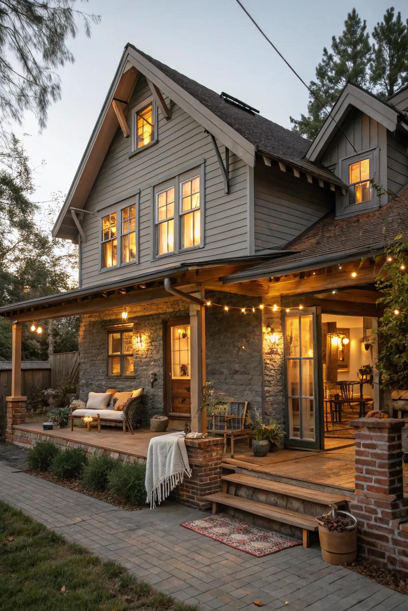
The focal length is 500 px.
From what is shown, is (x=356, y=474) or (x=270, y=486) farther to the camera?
(x=270, y=486)

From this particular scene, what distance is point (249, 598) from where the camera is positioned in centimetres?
389

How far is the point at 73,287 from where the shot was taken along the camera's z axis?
25688mm

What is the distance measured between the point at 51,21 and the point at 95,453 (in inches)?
255

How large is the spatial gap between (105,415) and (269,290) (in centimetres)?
493

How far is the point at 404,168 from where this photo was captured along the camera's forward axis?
9.11 metres

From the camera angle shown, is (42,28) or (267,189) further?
(267,189)

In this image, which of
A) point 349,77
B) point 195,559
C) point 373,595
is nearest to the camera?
point 373,595

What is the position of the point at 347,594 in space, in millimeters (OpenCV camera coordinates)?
(1136, 2295, 3926)

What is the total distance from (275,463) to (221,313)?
9.76 feet

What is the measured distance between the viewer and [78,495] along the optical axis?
713 centimetres

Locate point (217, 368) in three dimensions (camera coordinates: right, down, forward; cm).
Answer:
(23, 112, 870)

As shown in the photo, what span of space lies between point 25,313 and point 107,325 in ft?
6.61

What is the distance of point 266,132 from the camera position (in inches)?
412

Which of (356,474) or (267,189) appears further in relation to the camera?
(267,189)

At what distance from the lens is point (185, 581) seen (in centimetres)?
419

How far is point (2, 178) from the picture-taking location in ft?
28.3

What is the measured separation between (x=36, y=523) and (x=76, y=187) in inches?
339

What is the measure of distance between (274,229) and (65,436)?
562cm

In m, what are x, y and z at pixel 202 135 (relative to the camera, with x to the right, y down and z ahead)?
(-0.03, -3.18, 9.23)

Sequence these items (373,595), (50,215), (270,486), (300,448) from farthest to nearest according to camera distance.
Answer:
(50,215)
(300,448)
(270,486)
(373,595)

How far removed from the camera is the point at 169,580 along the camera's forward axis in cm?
421

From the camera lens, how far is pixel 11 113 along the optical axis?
18.4 feet
